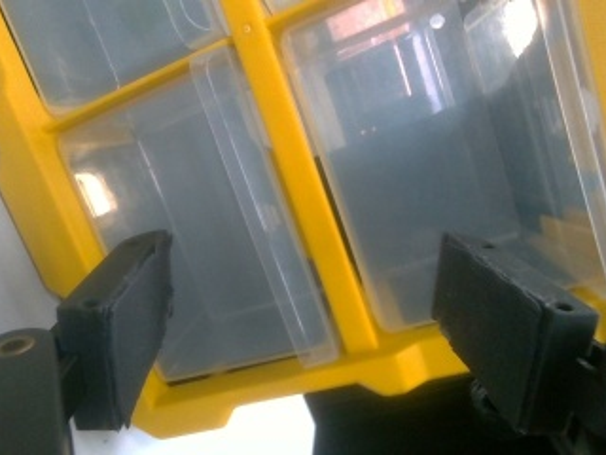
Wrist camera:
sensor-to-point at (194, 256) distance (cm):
16
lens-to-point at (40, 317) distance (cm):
15
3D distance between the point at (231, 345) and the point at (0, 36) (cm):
15
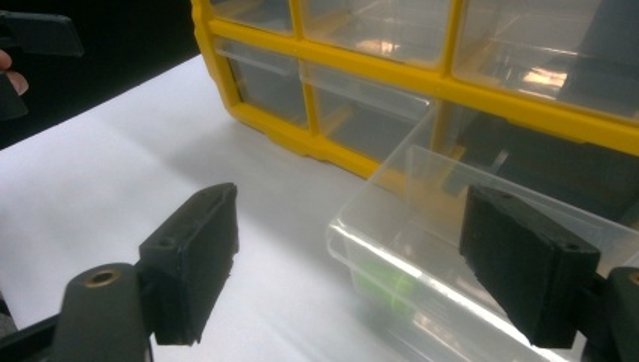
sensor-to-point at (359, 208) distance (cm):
17
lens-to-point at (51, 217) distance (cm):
32
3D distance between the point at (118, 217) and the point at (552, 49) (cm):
35
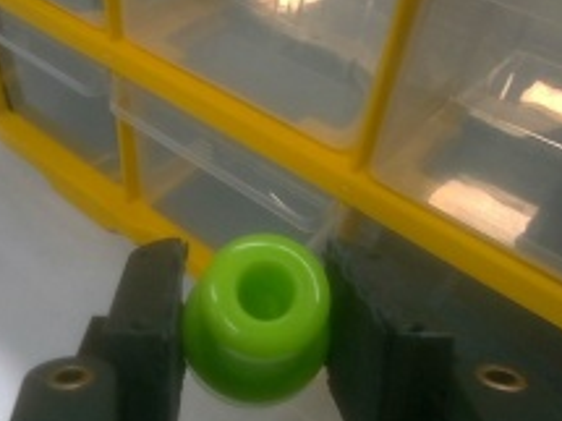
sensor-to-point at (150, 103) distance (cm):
24
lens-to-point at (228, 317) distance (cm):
8
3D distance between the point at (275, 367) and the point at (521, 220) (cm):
12
